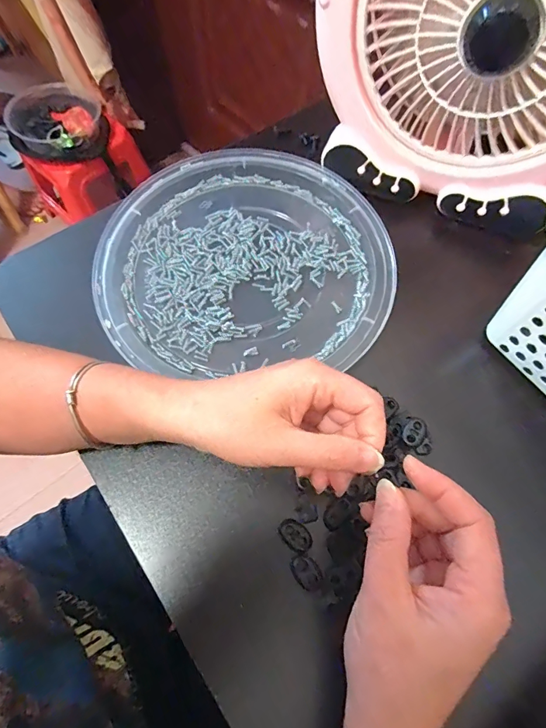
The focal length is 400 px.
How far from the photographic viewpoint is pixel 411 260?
1.283ft

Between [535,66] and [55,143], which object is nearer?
[535,66]

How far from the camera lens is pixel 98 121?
1107 millimetres

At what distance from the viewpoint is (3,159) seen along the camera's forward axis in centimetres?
149.5

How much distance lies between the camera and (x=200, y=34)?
118.0 centimetres

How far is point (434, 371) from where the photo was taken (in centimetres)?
40.0

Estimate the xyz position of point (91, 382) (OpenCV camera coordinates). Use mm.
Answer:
(-107, 11, 236)

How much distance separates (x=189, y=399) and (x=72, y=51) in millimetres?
1312

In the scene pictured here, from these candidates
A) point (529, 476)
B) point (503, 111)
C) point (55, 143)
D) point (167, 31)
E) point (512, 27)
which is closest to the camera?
point (512, 27)

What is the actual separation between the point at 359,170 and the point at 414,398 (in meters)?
0.23

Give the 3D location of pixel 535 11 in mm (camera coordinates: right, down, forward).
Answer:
(161, -217, 245)

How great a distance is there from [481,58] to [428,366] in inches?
9.82

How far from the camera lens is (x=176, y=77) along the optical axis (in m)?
1.29

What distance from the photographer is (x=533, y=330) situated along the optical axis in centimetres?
26.7

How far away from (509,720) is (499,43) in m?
0.43

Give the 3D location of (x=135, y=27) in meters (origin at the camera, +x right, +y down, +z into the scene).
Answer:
(-0.399, -0.978, 1.155)

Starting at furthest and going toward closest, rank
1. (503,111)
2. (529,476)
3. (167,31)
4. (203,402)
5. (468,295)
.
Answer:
(167,31) → (468,295) → (529,476) → (503,111) → (203,402)

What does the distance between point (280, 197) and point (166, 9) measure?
3.902ft

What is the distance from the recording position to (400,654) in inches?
6.70

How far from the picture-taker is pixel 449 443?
15.21 inches

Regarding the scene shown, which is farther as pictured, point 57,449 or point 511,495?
point 511,495

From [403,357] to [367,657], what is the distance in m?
0.29

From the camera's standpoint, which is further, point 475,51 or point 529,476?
point 529,476
